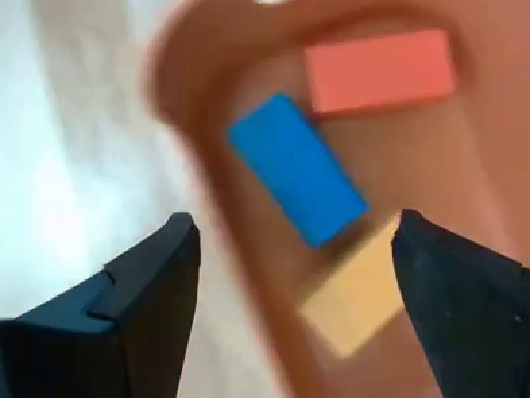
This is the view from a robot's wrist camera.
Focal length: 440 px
Rejecting the object shown lower in the frame, which of the orange block at (351, 297) or the salmon block at (379, 72) would be chosen?
Answer:
the salmon block
If this photo were flipped vertically, which side of the salmon block at (379, 72) would the blue block at (294, 169) appear on, left or right?
Answer:
left
Were the salmon block at (379, 72) moved across to the gripper's other side, would it appear right of the gripper in the image?
Answer:
no
